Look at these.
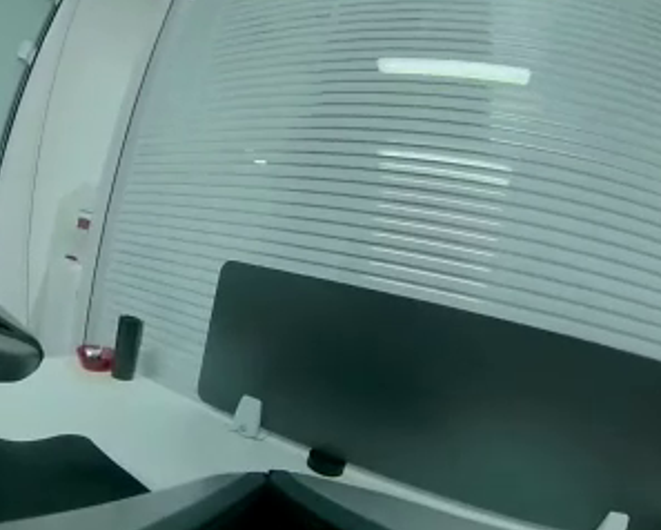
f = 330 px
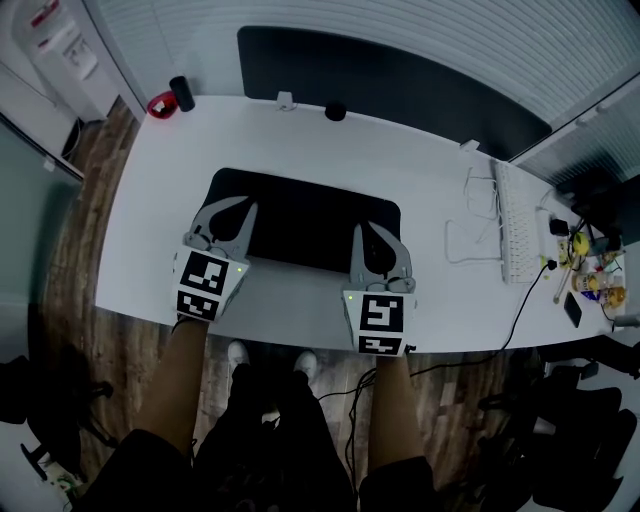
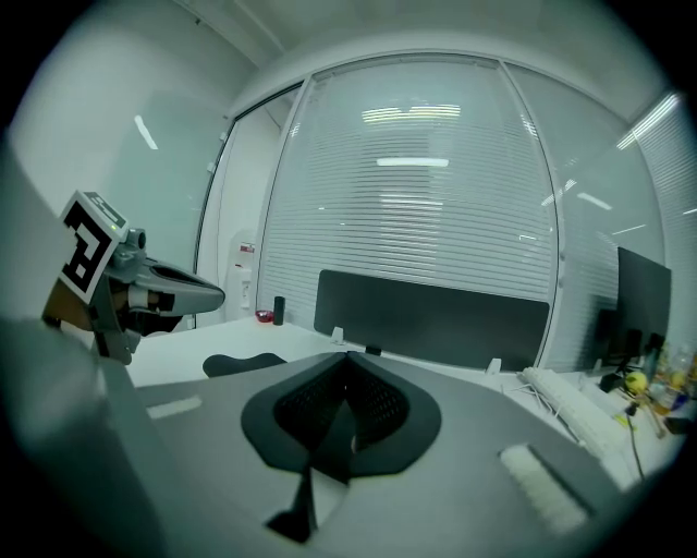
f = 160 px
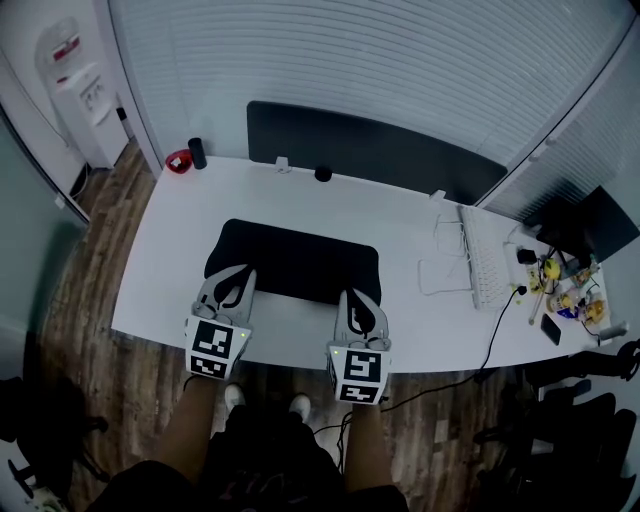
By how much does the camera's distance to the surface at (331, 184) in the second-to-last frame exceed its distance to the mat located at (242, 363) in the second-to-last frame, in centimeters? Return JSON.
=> {"estimate_cm": 29.8}
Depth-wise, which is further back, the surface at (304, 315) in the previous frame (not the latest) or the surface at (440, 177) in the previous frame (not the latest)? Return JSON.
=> {"estimate": "surface at (304, 315) in the previous frame (not the latest)"}
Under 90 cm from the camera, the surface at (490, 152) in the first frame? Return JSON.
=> {"estimate": true}
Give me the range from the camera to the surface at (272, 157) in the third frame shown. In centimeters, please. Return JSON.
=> {"estimate_cm": 192.9}
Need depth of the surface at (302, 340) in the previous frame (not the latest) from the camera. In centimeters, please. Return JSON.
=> {"estimate_cm": 54.0}
